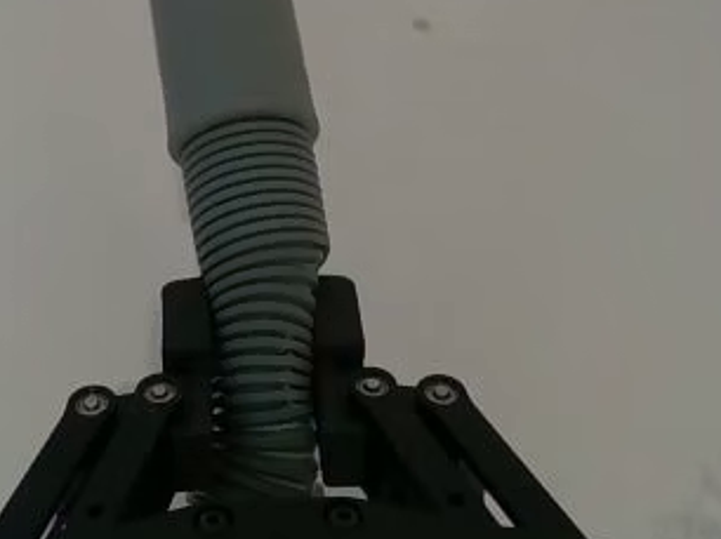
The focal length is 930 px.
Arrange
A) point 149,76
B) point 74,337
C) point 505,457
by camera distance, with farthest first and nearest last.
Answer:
point 149,76 > point 74,337 > point 505,457

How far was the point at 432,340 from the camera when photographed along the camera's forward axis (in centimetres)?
23.7

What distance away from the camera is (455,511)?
5.39 inches

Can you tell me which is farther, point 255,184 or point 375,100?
point 375,100

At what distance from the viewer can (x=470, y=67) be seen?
0.30 m

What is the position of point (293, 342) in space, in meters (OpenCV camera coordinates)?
(-0.012, 0.013, 0.164)

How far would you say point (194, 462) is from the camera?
15.2 centimetres

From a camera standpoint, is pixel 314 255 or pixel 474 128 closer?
pixel 314 255

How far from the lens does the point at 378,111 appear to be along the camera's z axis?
11.07 inches

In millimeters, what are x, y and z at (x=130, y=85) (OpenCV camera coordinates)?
(-71, -57, 277)

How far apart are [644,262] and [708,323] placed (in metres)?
0.02

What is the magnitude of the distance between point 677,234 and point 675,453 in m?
0.07

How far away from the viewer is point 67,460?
140 mm

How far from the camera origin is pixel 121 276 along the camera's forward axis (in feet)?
0.77

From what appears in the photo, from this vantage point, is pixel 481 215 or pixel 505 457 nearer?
pixel 505 457

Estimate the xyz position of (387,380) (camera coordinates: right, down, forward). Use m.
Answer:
(0.004, 0.018, 0.159)

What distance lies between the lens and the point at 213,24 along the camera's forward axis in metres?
0.17

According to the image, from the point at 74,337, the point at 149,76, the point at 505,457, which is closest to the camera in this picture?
the point at 505,457

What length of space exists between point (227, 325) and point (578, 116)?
0.16 m

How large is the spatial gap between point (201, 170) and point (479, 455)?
0.227ft

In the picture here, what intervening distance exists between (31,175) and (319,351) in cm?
13.0

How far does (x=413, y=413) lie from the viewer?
0.15m
